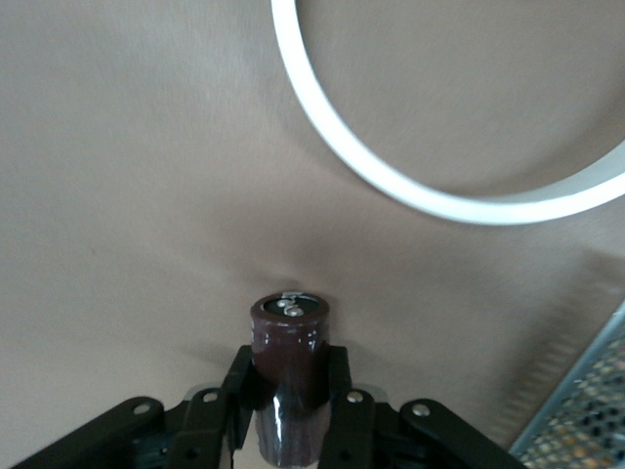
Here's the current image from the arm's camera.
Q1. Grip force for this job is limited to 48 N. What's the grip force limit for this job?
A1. The grip force limit is 48 N.

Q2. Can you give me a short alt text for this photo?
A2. A black gripper holds a glossy dark brown cylinder above a beige-grey surface, with a white curved band nearby.

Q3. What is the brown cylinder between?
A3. The black gripper's two jaws

Q4. What distance separates the dark brown cylindrical electrolytic capacitor at (290, 376) from the camera?
A4. 0.138 m

Q5. Give me the direct distance from the dark brown cylindrical electrolytic capacitor at (290, 376) to the perforated metal box at (586, 419).
A5. 0.121 m

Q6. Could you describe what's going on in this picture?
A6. A black gripper is holding a shiny dark brown cylinder with metal terminals on top, over a plain beige-grey surface. A white curved band arcs across the upper right, and part of something with a perforated, mesh-like side shows in the lower right corner.

Q7. how far away is the perforated metal box at (586, 419) from the camera in this shot
A7. 0.151 m

